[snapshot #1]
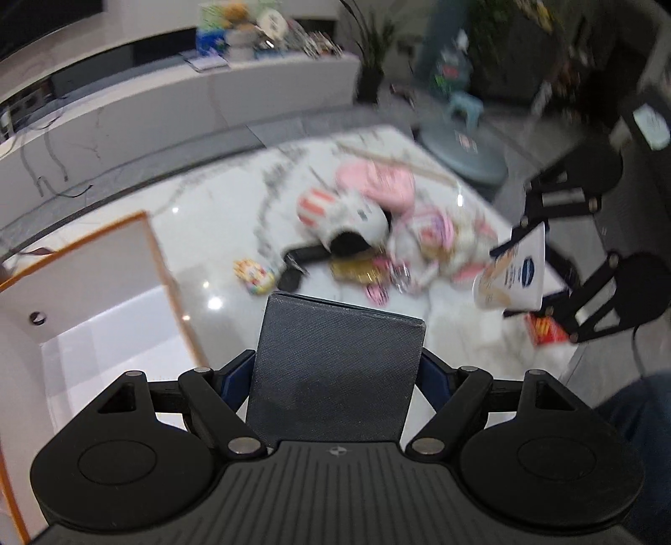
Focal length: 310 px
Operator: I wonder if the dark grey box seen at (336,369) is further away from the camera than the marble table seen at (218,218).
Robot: nope
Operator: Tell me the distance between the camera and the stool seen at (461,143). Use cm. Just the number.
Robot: 65.6
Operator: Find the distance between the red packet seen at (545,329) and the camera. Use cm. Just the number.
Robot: 37.4
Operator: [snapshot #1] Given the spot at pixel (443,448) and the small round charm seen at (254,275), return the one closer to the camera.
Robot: spot at pixel (443,448)
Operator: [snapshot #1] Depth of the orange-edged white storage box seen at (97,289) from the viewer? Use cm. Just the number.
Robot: 26.2
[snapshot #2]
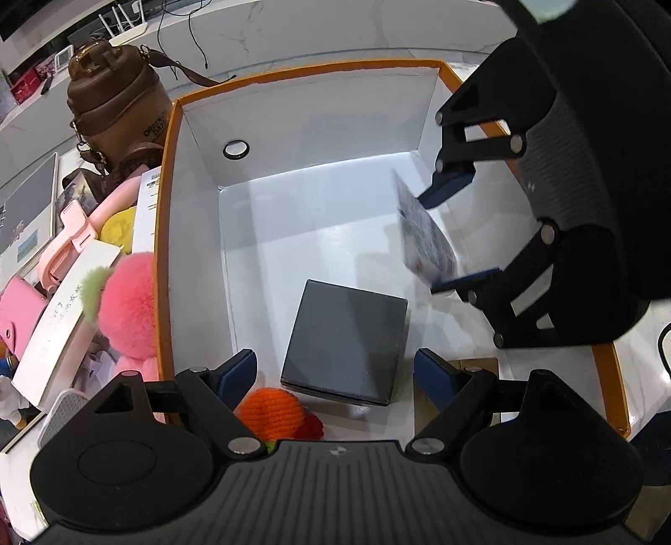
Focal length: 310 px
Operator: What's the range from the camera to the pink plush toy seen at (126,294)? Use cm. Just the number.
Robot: 17.5
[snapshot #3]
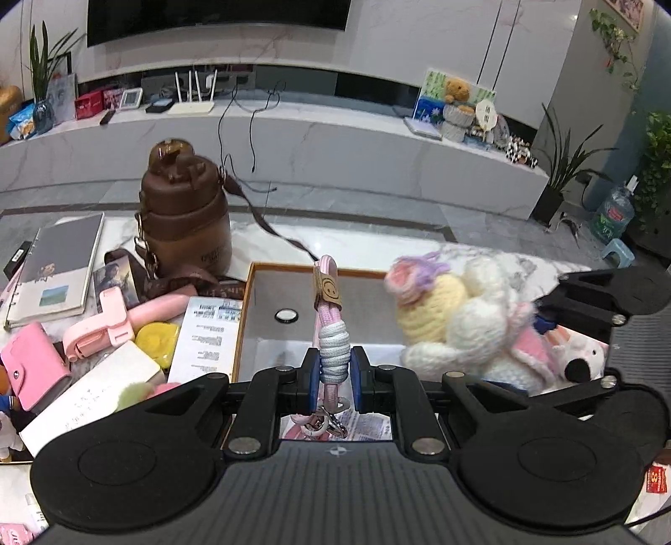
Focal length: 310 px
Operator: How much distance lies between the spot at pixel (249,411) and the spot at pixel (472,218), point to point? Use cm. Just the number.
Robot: 153.7
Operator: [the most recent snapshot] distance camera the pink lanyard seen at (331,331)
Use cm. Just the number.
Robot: 13.4
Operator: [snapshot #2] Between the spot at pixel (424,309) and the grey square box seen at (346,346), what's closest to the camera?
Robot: grey square box seen at (346,346)
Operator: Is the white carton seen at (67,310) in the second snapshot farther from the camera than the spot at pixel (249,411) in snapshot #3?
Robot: yep
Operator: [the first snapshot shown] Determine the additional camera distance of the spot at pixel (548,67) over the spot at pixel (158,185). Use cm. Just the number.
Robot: 169.8
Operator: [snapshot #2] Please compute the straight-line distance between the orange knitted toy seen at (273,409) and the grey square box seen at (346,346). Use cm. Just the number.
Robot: 6.1
